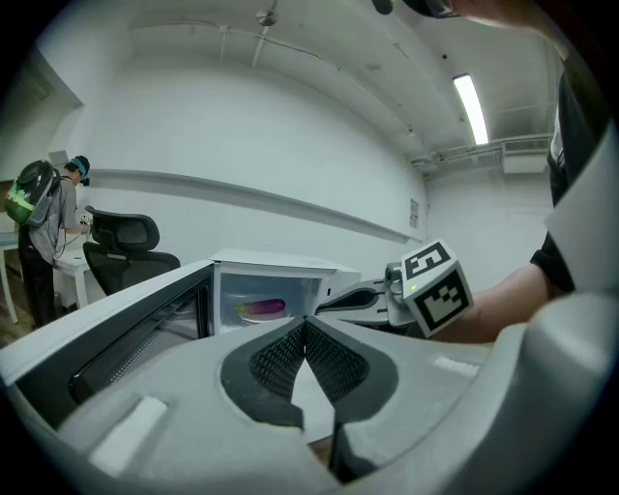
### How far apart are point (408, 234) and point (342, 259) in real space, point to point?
163.2cm.

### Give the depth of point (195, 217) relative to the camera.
113.9cm.

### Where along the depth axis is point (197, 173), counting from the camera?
100.6cm.

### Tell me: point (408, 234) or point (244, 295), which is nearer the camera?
Point (244, 295).

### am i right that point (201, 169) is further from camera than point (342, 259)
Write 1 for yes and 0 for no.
0

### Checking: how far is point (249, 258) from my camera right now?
40.9cm.

